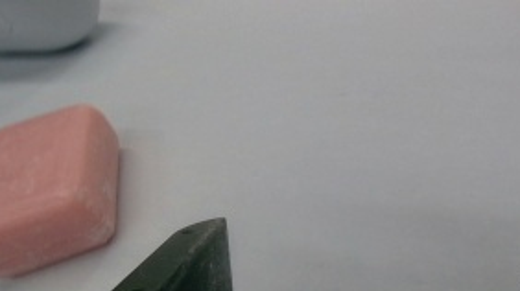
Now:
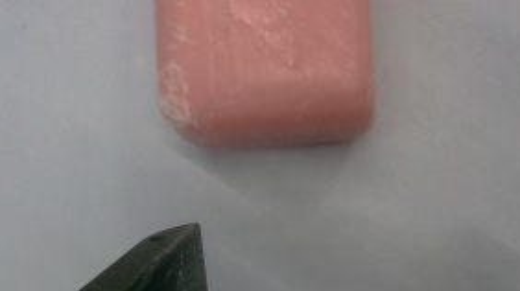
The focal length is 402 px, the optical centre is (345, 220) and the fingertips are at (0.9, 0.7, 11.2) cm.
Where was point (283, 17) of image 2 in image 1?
[29, 173]
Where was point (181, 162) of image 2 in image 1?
out of view
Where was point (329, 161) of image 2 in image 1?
[91, 264]
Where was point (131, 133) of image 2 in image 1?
out of view
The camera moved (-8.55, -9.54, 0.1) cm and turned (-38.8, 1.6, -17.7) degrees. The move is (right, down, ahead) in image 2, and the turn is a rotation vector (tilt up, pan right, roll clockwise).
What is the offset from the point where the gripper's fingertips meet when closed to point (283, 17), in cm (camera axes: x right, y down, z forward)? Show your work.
Same point in image 1: (29, 173)
Lens distortion: small
Corrected for the turn = (29, 173) rotated by (38.8, -1.6, 17.7) degrees = (-77, -386)
Disparity in y = -386 - 17 = -403 px
Pixels from centre = -386 - 220 = -606 px
Depth = (focal length * move down - pixels from centre * move ahead) / disparity = (402 * (-9.54) - (-606) * 0.1) / (-403) = (-3835.08 - (-60.6)) / (-403) = -3774.48 / (-403) = 9.4 cm
Right of the camera = (x - centre x) * depth / focal length = (283 - 345) * 9.4 / 402 = -1.4 cm
Down from the camera = (y - centre y) * depth / focal length = (17 - 220) * 9.4 / 402 = -4.7 cm
From the fingertips = (right, down, depth) - fingertips = (-1.4, -4.7, 9.4) - (0.9, 0.7, 11.2) = (-2.3, -5.4, -1.8) cm
Would closing now pinch that exact spot? no
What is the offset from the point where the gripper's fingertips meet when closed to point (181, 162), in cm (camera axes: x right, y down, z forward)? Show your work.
Same point in image 1: out of view, so can't triangulate
Depth: about 12.2 cm
Right of the camera = (x - centre x) * depth / focal length = (181 - 345) * 12.2 / 402 = -5.0 cm
Down from the camera = (y - centre y) * depth / focal length = (162 - 220) * 12.2 / 402 = -1.8 cm
From the fingertips = (right, down, depth) - fingertips = (-5.0, -1.8, 12.2) - (0.9, 0.7, 11.2) = (-5.9, -2.5, 1.0) cm
Would closing now pinch that exact spot? no
